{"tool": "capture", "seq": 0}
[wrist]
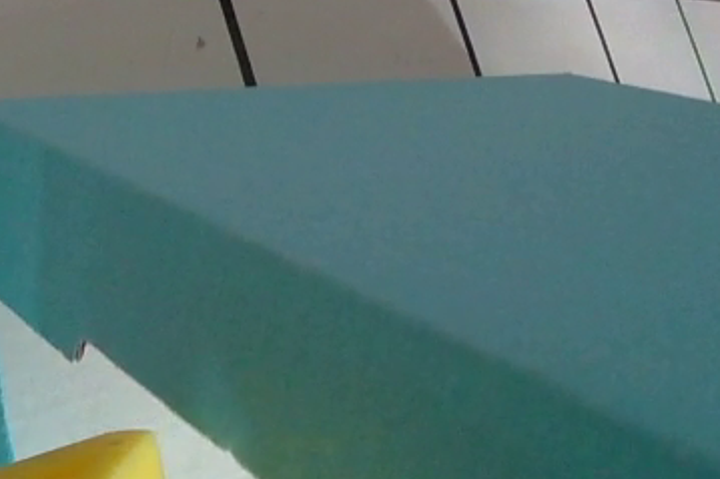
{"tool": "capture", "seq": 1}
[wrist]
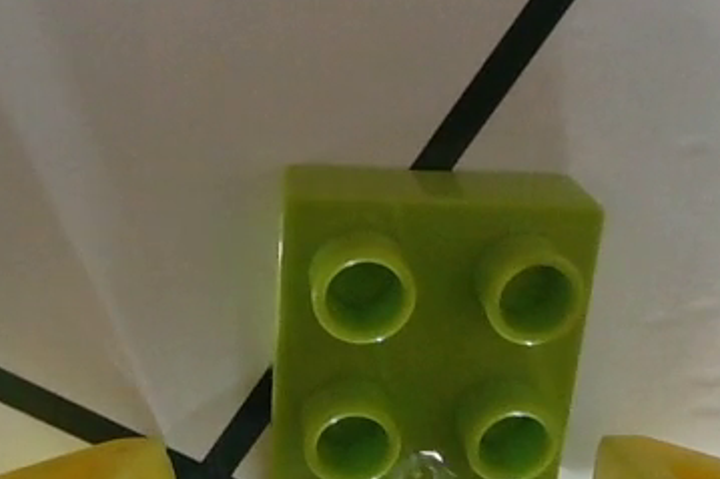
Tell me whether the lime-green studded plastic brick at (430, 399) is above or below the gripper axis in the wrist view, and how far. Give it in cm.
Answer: up by 1.7 centimetres
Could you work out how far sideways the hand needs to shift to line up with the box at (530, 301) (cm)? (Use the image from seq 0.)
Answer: right by 1.6 centimetres
